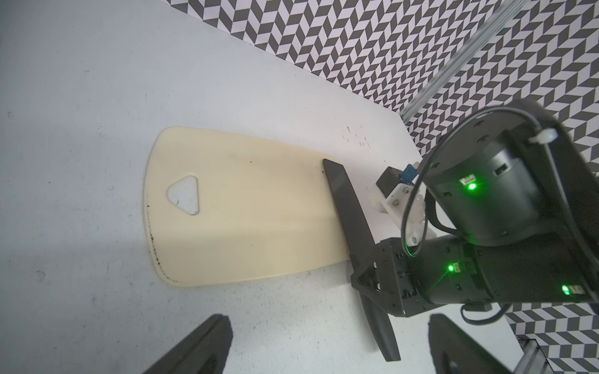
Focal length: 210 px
Find how much deeper the black knife near [347, 208] is than point [160, 158] in this image.
A) 2.7 in B) 4.6 in
B
Tell me how far into the scene point [202, 147] sits, measured from the camera.
A) 11.0 in B) 6.6 in C) 18.3 in
A
Point [155, 287]: less than 3 in from camera?
A) No B) Yes
A
Tell me which of point [298, 329] and point [513, 311] sits nearer to the lens.
A) point [298, 329] B) point [513, 311]
A
